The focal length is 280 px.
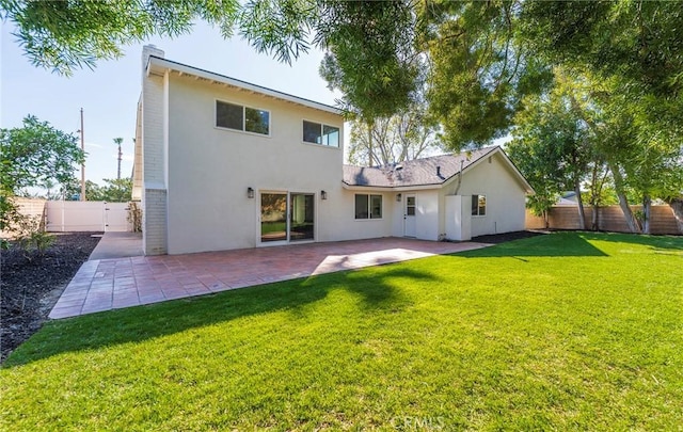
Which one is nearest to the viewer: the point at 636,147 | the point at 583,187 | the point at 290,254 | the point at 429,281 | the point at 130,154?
the point at 636,147

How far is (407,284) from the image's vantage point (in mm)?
5672

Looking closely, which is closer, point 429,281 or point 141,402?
point 141,402

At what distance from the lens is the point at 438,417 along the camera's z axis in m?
2.16

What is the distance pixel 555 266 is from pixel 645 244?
717 cm

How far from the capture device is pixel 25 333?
357 cm

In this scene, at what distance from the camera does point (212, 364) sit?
2814 millimetres

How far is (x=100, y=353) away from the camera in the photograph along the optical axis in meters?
3.02

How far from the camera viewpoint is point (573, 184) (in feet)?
59.3

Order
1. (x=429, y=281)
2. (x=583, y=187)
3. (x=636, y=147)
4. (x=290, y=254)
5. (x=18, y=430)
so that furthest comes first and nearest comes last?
(x=583, y=187), (x=290, y=254), (x=429, y=281), (x=636, y=147), (x=18, y=430)

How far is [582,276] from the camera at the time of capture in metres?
6.11

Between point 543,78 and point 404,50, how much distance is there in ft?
9.36

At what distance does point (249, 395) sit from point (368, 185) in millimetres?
11854

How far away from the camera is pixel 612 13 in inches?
98.9

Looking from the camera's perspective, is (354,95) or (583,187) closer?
(354,95)

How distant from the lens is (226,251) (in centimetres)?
973

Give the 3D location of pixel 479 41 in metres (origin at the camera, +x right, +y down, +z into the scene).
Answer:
(2.02, -2.55, 4.15)

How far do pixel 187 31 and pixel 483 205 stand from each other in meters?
15.0

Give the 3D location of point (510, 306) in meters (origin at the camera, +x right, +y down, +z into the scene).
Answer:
(2.60, 1.40, 4.38)

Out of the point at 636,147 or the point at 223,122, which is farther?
the point at 223,122

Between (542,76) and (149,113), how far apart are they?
10.9m

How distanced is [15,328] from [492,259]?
31.8 feet

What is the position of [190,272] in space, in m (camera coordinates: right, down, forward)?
(-3.59, 1.34, 6.75)
